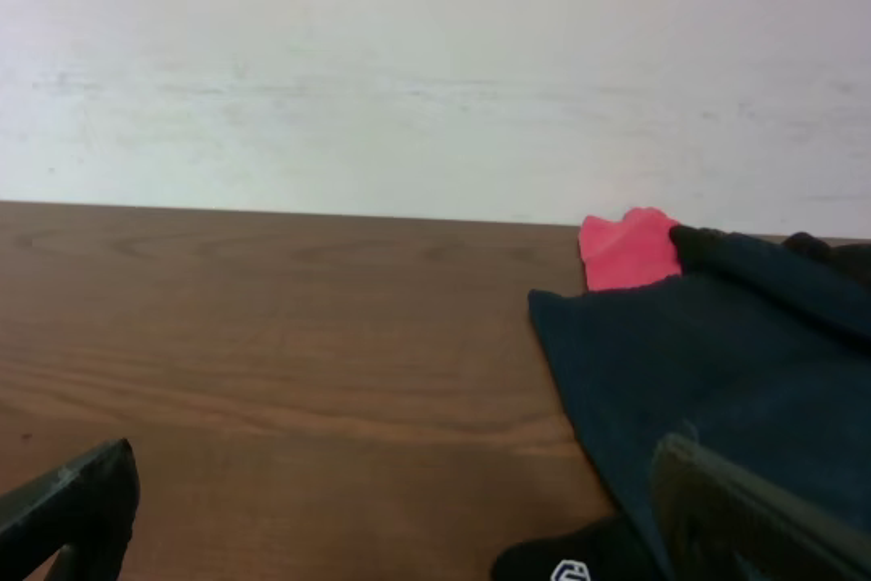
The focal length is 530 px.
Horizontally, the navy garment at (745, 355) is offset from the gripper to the right.
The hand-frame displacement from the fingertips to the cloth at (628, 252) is 8.3 inches to the right, 3.7 inches down and 14.4 inches forward.
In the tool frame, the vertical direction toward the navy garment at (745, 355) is down.
